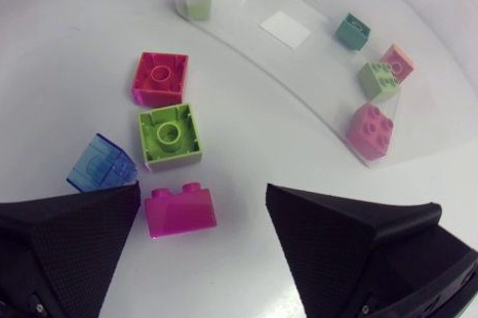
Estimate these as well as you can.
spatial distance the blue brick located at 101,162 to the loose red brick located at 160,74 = 3 inches.
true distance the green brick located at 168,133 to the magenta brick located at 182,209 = 2 inches.
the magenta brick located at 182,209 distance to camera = 4 inches.
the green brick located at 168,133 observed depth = 5 inches.
